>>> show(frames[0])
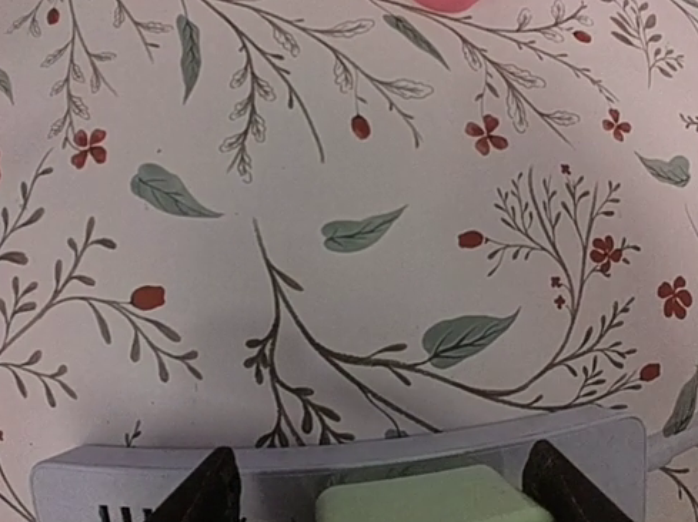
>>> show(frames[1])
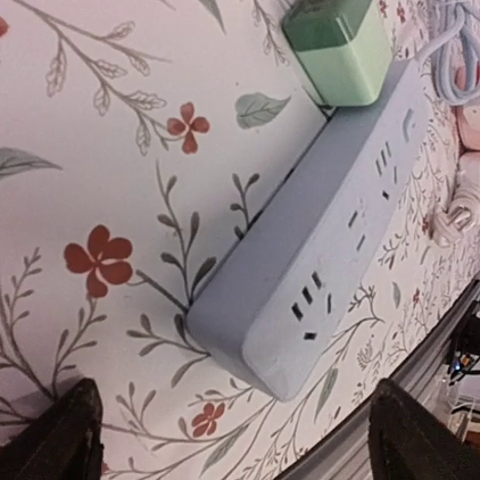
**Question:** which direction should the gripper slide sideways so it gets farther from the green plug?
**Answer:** Left

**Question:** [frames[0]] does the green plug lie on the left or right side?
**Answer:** Right

